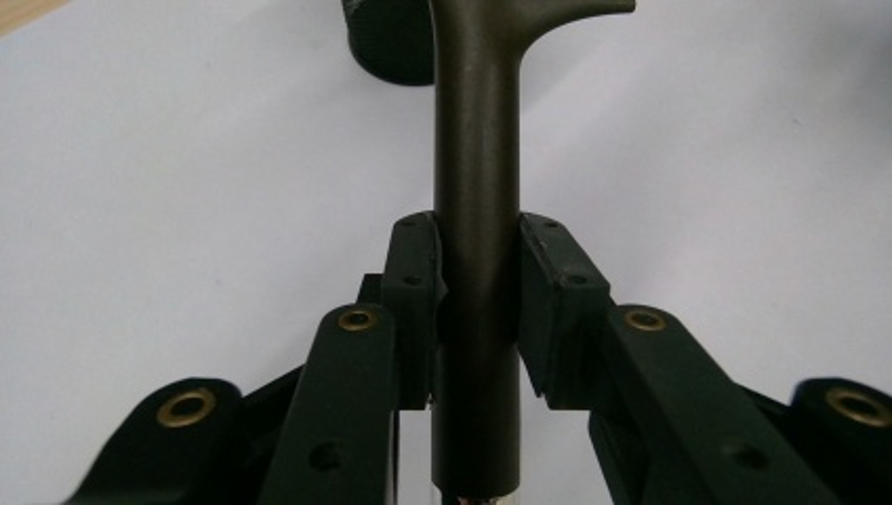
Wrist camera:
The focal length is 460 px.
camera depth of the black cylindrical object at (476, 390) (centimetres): 9
